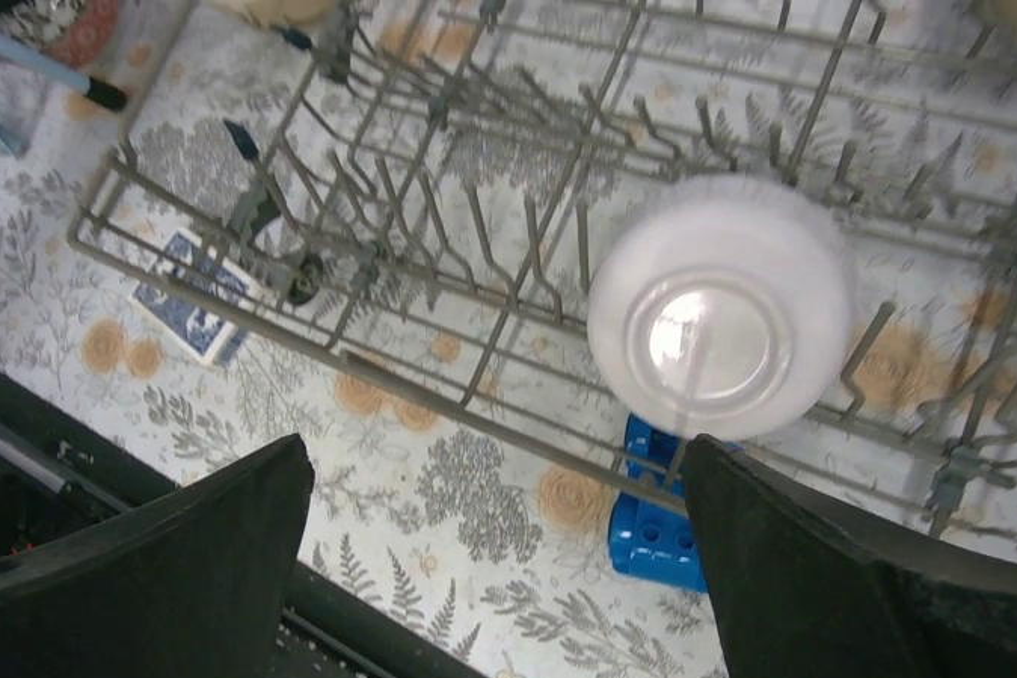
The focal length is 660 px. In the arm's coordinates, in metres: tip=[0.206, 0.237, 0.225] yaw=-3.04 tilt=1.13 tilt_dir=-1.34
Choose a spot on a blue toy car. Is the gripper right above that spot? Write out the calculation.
Blue toy car: at (652, 521)
Going straight down, the gripper lands at: (614, 494)
Gap right in the image ~ 0.022 m
Gap up in the image ~ -0.014 m
Image right, in the arm's axes = (cos(yaw), sin(yaw)) = (cos(-3.04), sin(-3.04)) = (-0.995, -0.101)
Image up, in the arm's axes = (-sin(yaw), cos(yaw)) = (0.101, -0.995)
Move = gap right * image right + gap up * image up = 0.022 * (-0.995, -0.101) + (-0.014) * (0.101, -0.995) = (-0.023, 0.012) m
Goal = tip + move = (0.206, 0.237) + (-0.023, 0.012) = (0.183, 0.249) m
Length of the move = sqrt((-0.023)**2 + 0.012**2) = 0.026 m
Lined up (within 0.02 m)? 0.026 >= 0.02, so no
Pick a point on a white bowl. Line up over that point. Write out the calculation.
White bowl: at (720, 310)
Going straight down, the gripper lands at: (614, 494)
Gap right in the image ~ 0.056 m
Gap up in the image ~ 0.059 m
Image right, in the arm's axes = (cos(yaw), sin(yaw)) = (cos(-3.04), sin(-3.04)) = (-0.995, -0.101)
Image up, in the arm's axes = (-sin(yaw), cos(yaw)) = (0.101, -0.995)
Move = gap right * image right + gap up * image up = 0.056 * (-0.995, -0.101) + 0.059 * (0.101, -0.995) = (-0.050, -0.064) m
Goal = tip + move = (0.206, 0.237) + (-0.050, -0.064) = (0.156, 0.173) m
Length of the move = sqrt((-0.050)**2 + (-0.064)**2) = 0.081 m
Lined up to begin with (within 0.02 m)? 0.081 >= 0.02, so no
